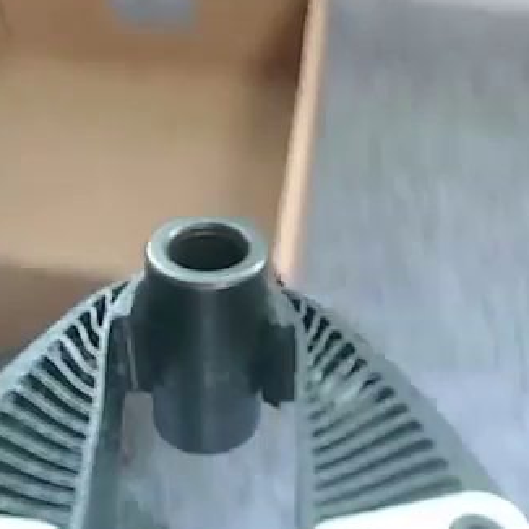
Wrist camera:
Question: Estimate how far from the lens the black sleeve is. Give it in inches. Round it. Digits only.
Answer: 4

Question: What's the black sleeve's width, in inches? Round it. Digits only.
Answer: 1

